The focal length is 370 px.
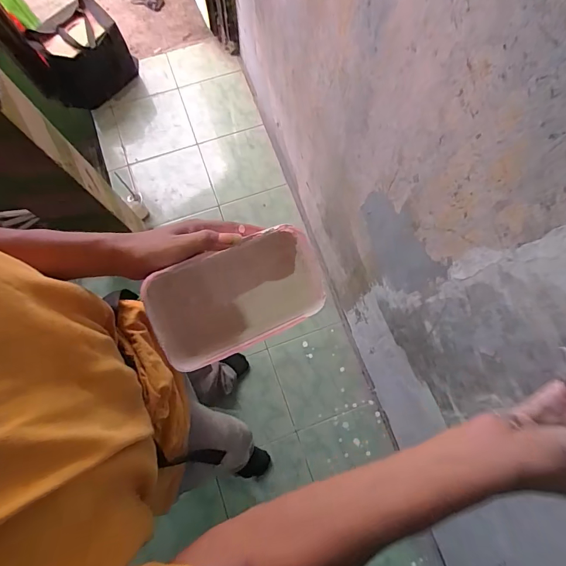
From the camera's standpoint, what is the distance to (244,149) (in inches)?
60.84

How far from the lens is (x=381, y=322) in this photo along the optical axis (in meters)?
1.015

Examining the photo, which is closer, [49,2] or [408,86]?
[408,86]

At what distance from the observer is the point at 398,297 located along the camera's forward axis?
86.9cm

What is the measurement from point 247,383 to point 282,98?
39.15 inches

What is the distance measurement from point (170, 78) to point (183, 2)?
1.380ft

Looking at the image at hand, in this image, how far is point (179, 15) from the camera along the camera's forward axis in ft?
5.543

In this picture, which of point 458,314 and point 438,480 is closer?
point 438,480

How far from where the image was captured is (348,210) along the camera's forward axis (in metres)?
0.982

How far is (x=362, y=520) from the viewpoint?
33.0cm

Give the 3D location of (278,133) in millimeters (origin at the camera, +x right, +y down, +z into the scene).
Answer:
(-17, -600, 1470)

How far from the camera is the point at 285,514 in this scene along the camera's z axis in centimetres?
34.8

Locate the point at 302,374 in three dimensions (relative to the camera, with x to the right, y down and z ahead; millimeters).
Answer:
(69, 328, 1364)

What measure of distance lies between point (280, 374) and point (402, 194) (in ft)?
2.887

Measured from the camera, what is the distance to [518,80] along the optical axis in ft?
1.167

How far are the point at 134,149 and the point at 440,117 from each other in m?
1.398

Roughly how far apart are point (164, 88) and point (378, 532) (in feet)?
5.822

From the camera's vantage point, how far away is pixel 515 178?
1.331 ft

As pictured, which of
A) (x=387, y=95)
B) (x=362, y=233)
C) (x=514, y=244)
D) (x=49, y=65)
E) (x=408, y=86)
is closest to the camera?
(x=514, y=244)

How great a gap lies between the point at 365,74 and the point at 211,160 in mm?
1016

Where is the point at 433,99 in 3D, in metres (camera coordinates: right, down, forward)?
(0.199, -0.243, 0.484)

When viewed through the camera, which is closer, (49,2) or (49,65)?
(49,65)

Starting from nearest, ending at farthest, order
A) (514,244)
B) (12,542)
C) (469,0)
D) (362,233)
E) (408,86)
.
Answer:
(12,542) → (469,0) → (514,244) → (408,86) → (362,233)
